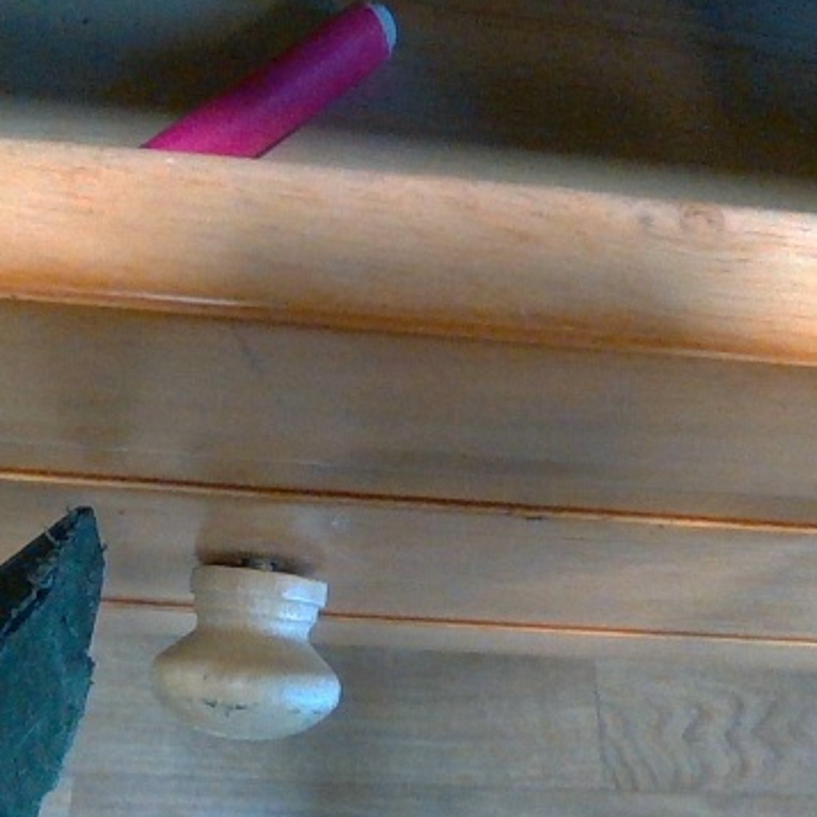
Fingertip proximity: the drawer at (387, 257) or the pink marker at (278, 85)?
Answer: the drawer
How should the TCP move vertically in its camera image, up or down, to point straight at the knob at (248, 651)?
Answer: down
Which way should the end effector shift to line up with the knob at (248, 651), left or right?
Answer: left
